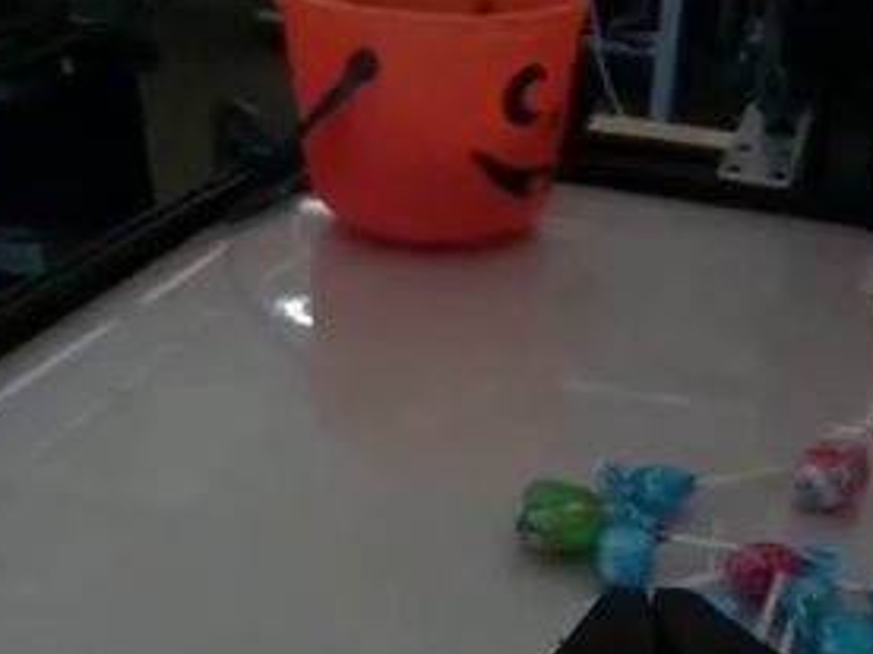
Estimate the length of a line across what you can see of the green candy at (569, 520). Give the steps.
True size ~ 3.0 cm
Opposite edges: (519, 509), (602, 528)
Size in pixels = sqrt((602 - 519)**2 + (528 - 509)**2) = 85 px
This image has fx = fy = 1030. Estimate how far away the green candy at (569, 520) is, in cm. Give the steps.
Distance = focal length * true size / size in pixels = 1030 * 3.0 / 85 = 36.4 cm
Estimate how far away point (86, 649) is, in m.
0.323
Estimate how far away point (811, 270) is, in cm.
60.7
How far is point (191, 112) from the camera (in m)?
3.301
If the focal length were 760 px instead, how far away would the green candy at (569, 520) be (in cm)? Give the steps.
Distance = focal length * true size / size in pixels = 760 * 3.0 / 85 = 26.8 cm
